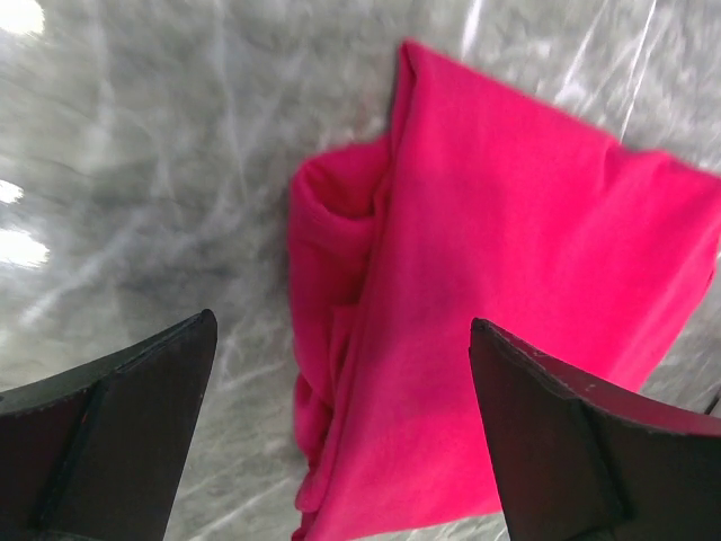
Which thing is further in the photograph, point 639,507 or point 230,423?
point 230,423

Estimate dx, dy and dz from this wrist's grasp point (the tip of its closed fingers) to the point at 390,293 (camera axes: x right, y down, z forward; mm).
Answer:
(17, -10, 10)

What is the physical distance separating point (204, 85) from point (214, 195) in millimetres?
34

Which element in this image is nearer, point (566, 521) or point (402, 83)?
point (566, 521)

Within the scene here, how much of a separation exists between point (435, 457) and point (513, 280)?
85 mm

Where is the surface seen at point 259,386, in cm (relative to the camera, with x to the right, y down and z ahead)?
(-4.2, 4.8, 18.9)

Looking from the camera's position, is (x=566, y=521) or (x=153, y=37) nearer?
(x=566, y=521)

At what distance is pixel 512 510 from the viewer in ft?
0.352

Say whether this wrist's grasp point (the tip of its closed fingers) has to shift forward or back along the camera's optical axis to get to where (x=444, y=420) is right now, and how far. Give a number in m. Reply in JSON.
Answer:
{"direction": "forward", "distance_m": 0.040}

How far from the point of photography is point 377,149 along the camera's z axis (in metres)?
0.162

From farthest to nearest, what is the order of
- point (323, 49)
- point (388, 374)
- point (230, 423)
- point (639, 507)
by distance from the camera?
point (230, 423) > point (388, 374) > point (323, 49) > point (639, 507)

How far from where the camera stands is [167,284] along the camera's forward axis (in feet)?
0.503

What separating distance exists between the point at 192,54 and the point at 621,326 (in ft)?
0.769

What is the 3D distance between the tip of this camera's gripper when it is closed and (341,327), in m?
0.016

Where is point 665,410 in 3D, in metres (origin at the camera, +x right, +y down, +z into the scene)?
(0.052, 0.023, 0.074)

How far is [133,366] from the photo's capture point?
0.097 meters

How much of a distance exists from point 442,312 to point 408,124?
0.235 feet

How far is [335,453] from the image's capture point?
17.0 centimetres

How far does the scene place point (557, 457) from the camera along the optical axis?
0.083m

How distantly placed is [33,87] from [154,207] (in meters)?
0.043

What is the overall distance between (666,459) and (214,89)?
0.140 metres

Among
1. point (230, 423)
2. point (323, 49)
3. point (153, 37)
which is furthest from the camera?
point (230, 423)

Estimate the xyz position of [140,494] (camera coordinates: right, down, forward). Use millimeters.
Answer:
(-50, 51, 100)

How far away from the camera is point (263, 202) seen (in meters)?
0.156

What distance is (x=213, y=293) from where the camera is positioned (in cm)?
16.2

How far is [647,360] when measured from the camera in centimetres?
25.7

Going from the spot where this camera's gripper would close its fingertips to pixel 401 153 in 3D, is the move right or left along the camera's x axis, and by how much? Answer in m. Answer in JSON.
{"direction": "right", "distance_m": 0.021}
